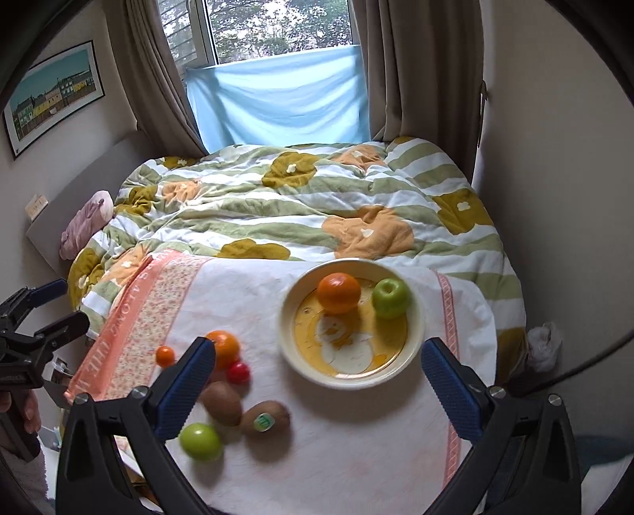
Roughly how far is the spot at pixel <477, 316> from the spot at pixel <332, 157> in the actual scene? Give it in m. 0.988 m.
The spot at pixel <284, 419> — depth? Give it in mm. 238 mm.
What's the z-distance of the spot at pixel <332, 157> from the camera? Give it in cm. 106.5 cm.
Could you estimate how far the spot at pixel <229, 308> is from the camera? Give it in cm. 38.2 cm.
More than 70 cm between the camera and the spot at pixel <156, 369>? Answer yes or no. No.
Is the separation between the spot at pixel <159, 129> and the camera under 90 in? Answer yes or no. Yes.
